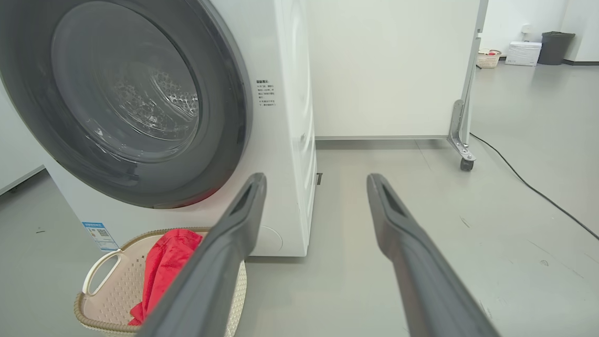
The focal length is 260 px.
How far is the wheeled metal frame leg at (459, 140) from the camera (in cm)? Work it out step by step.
Physical size ≈ 26.6 cm
Edges: (453, 107), (466, 170)
Size in the image = √((466 − 453)² + (170 − 107)²) = 64 px
Depth = focal length × physical size / size in the image = 260 × 26.6 / 64 = 108.1 cm
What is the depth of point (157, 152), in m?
0.549
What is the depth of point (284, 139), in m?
0.489
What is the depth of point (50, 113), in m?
0.502
